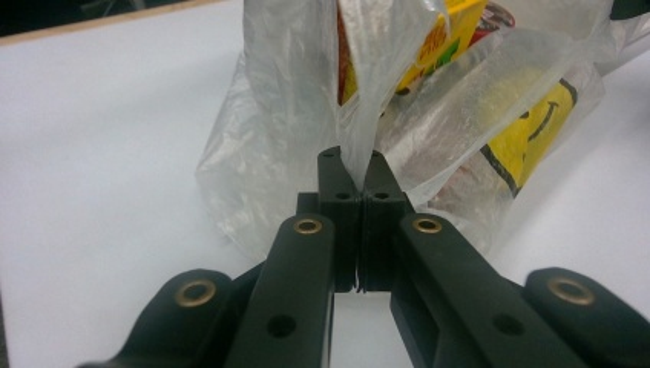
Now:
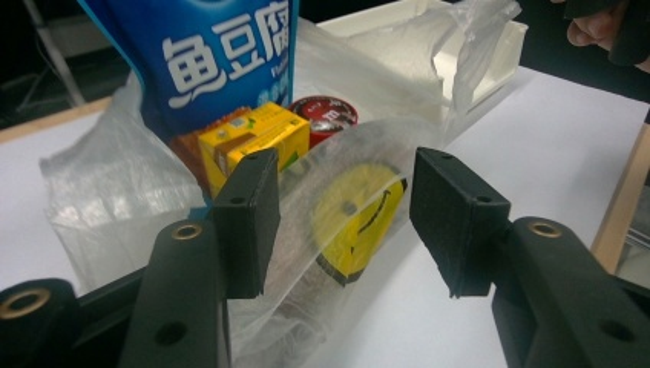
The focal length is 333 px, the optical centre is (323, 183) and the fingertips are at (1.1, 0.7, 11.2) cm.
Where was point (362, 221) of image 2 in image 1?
[531, 128]
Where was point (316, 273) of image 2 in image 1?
[484, 170]
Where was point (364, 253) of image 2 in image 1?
[531, 163]
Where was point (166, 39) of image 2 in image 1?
out of view
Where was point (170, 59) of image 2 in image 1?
out of view
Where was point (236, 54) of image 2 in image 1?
out of view
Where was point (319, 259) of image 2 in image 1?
[489, 156]
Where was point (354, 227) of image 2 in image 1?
[525, 133]
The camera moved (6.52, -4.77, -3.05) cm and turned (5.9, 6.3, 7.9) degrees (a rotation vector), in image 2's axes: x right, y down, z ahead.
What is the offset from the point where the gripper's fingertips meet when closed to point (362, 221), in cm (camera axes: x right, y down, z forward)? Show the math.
In image 1: (531, 128)
Lens distortion: small
Corrected for the turn = (531, 128) rotated by (-5.9, -6.3, -7.9) degrees = (474, 141)
Parallax in x = 474 − 362 = 112 px
Pixels from centre = 474 − 323 = 151 px
Depth = (focal length × move right − pixels from centre × move ahead) ÷ parallax = (333 × 6.52 − 151 × (-3.05)) ÷ 112 = (2171.16 − (-460.55)) ÷ 112 = 2631.71 ÷ 112 = 23.5 cm
Right of the camera = (x − centre x) × depth ÷ focal length = (362 − 323) × 23.5 ÷ 333 = 2.8 cm
Down from the camera = (y − centre y) × depth ÷ focal length = (221 − 183) × 23.5 ÷ 333 = 2.7 cm
Offset = (right, down, depth) − fingertips = (2.8, 2.7, 23.5) − (1.1, 0.7, 11.2) = (1.7, 2.0, 12.3) cm
Between the fingers? no
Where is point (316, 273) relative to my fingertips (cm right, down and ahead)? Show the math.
In image 1: (484, 170)
Lens distortion: small
Corrected for the turn = (484, 170) rotated by (-5.9, -6.3, -7.9) degrees = (440, 186)
Parallax in x = 440 − 316 = 124 px
Pixels from centre = 440 − 323 = 117 px
Depth = (focal length × move right − pixels from centre × move ahead) ÷ parallax = (333 × 6.52 − 117 × (-3.05)) ÷ 124 = (2171.16 − (-356.85)) ÷ 124 = 2528.01 ÷ 124 = 20.4 cm
Right of the camera = (x − centre x) × depth ÷ focal length = (316 − 323) × 20.4 ÷ 333 = -0.4 cm
Down from the camera = (y − centre y) × depth ÷ focal length = (273 − 183) × 20.4 ÷ 333 = 5.5 cm
Offset = (right, down, depth) − fingertips = (-0.4, 5.5, 20.4) − (1.1, 0.7, 11.2) = (-1.5, 4.8, 9.2) cm
Between the fingers? no
